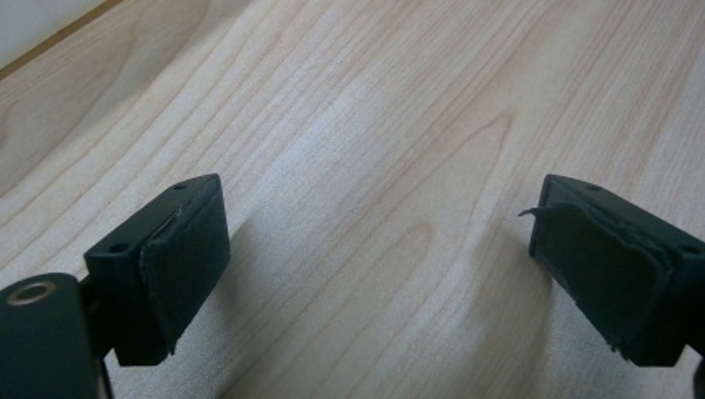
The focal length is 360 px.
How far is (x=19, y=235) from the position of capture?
0.10 m

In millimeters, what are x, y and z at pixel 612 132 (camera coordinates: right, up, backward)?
(84, 22, -115)

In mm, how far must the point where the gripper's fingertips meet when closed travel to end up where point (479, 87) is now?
54

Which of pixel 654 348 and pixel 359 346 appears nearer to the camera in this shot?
pixel 654 348

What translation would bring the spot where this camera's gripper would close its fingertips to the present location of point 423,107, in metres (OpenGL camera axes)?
(0.013, 0.033, -0.008)

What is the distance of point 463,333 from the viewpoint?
0.09 metres

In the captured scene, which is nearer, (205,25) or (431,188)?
(431,188)

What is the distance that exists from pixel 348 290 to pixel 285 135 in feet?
0.17

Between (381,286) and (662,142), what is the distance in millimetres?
102

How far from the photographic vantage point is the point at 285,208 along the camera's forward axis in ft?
0.34

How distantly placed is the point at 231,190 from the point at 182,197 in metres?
0.03

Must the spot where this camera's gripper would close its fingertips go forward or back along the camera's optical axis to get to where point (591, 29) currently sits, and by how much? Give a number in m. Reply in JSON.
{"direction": "forward", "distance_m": 0.023}

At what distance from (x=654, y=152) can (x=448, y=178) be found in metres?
0.07

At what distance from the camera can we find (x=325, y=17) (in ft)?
0.45

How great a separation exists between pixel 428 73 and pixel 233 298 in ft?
0.31

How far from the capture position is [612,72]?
126 millimetres

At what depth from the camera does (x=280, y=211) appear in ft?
0.34

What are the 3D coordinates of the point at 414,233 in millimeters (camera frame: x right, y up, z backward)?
(17, -10, -102)

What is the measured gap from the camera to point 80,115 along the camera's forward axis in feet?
0.39

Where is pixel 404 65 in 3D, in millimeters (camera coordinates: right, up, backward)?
(18, 47, -127)

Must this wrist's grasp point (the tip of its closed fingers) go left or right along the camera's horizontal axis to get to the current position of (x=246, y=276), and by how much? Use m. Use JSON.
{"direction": "left", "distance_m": 0.038}

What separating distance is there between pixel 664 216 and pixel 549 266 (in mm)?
46

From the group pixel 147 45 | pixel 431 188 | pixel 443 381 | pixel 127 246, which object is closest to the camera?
pixel 127 246

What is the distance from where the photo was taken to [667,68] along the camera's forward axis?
0.415 ft

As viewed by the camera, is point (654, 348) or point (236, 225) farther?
point (236, 225)

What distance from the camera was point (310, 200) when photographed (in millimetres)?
106

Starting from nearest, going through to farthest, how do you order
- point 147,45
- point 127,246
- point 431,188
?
point 127,246 → point 431,188 → point 147,45
